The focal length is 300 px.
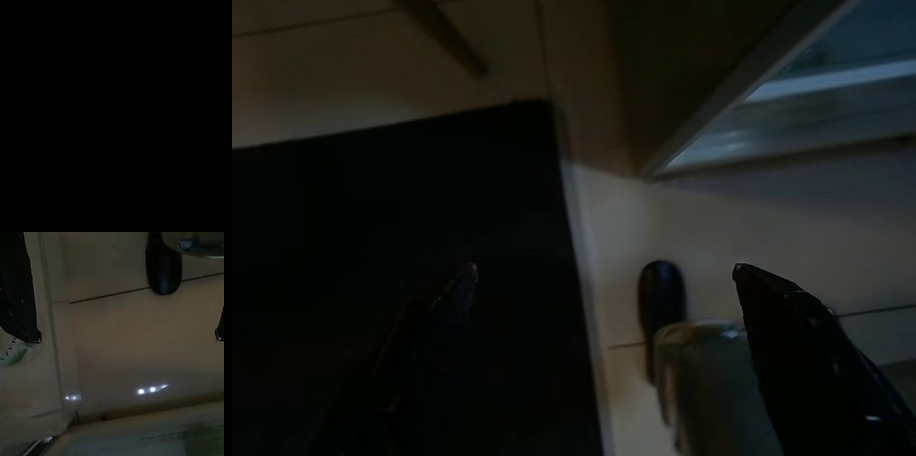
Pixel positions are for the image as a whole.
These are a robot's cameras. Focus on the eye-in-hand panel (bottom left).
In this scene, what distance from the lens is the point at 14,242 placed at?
0.285ft

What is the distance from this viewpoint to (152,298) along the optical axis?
2.218 feet

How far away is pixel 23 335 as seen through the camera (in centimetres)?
10.0

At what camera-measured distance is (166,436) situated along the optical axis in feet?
1.551

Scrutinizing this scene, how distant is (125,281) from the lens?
0.677 m

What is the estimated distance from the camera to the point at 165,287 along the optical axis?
2.146 ft

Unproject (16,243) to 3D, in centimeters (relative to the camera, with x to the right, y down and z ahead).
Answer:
(-2.8, -2.9, 8.9)

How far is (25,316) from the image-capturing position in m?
0.099

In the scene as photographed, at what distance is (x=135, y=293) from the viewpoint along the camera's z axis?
2.224 feet

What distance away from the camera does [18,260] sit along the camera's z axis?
0.091 meters
